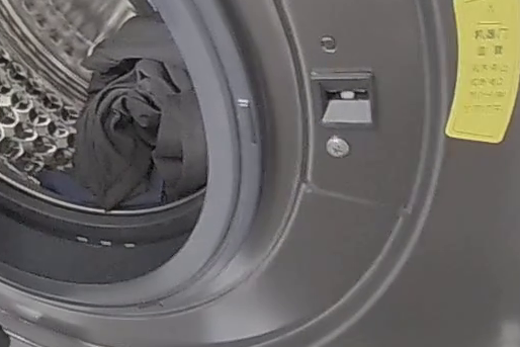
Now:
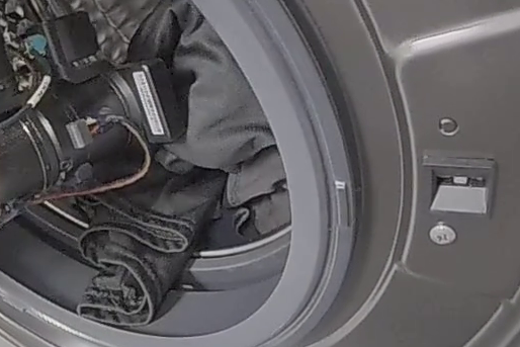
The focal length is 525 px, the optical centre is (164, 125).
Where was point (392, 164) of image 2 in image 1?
[287, 85]
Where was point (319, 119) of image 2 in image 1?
[221, 45]
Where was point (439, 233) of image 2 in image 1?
[335, 146]
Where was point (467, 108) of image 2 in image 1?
[344, 27]
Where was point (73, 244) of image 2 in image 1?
[18, 207]
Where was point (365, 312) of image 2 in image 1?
[282, 233]
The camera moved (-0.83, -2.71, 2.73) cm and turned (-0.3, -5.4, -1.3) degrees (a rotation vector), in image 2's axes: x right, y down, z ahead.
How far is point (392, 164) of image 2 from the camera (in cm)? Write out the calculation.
Match in image 1: (287, 85)
Lens distortion: too large to triangulate
Depth ≈ 15.6 cm
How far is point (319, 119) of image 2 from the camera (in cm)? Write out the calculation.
Match in image 1: (221, 45)
Lens distortion: small
Corrected for the turn = (221, 45) rotated by (0.3, 5.4, 1.3) degrees = (274, 43)
Shift in y = 43 - 119 = -76 px
Pixels from centre = 43 - 125 = -82 px
Depth = (focal length * move down - pixels from centre * move ahead) / shift = (525 * (-2.71) - (-82) * 2.73) / (-76) = (-1422.75 - (-223.86)) / (-76) = -1198.89 / (-76) = 15.8 cm
